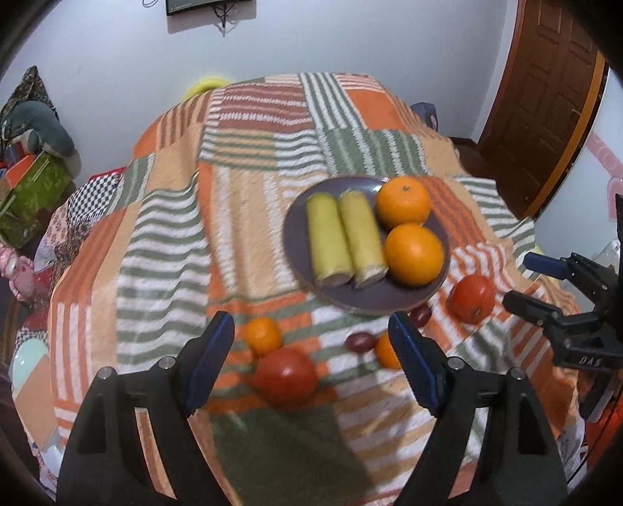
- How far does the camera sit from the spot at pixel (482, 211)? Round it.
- 31 cm
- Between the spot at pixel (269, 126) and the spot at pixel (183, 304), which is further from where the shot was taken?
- The spot at pixel (269, 126)
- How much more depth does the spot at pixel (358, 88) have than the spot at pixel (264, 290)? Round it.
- 26 cm
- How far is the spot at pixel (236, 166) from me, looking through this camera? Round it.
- 32 cm
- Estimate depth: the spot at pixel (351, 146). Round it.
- 39 cm
